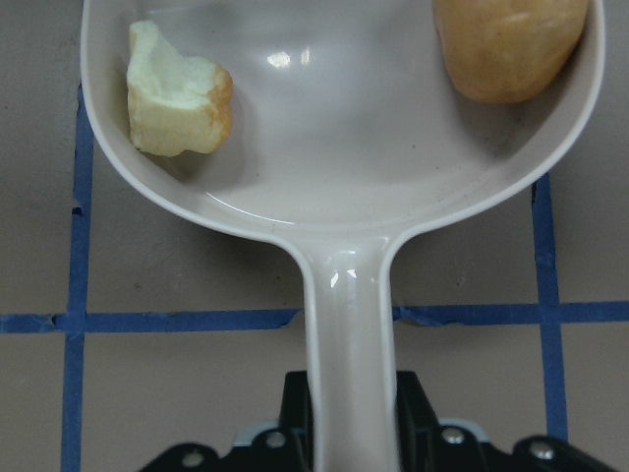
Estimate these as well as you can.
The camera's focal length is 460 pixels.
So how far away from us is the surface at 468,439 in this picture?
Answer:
11.2 cm
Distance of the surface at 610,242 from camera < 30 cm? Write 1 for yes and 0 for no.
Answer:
1
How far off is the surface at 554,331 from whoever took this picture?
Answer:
22.3 cm
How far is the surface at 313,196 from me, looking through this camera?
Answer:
22.9 cm
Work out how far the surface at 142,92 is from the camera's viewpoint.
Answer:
20.1 cm
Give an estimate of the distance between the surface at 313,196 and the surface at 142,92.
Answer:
9.1 cm
